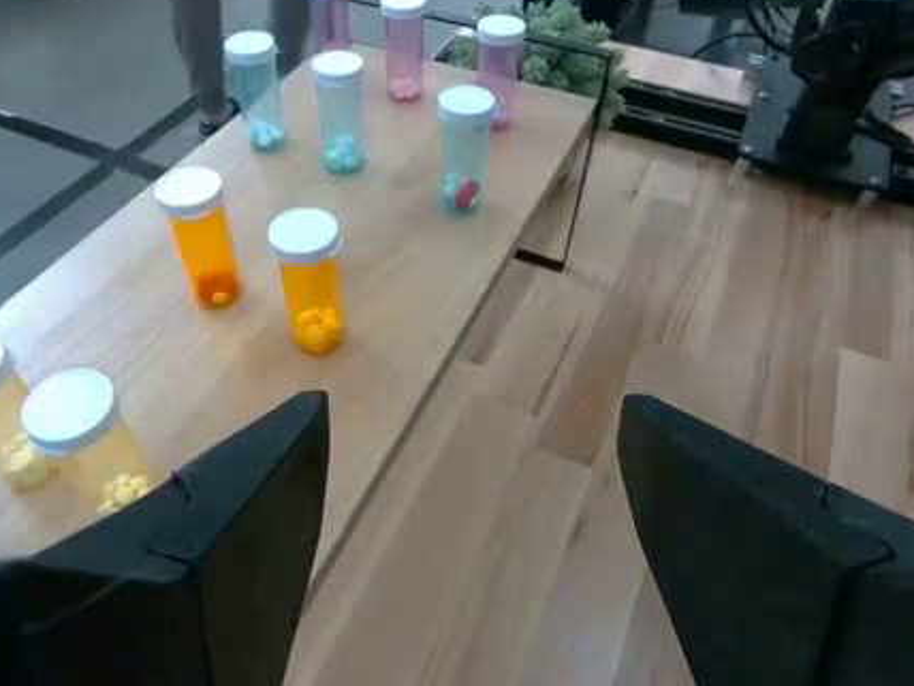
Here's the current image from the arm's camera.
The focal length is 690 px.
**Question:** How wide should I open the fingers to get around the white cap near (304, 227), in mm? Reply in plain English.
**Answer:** The true width of the white cap near (304, 227) is 27 mm.

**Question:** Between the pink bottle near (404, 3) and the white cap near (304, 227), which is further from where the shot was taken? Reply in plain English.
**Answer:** Measured from the camera, the farther of the white cap near (304, 227) and the pink bottle near (404, 3) is the pink bottle.

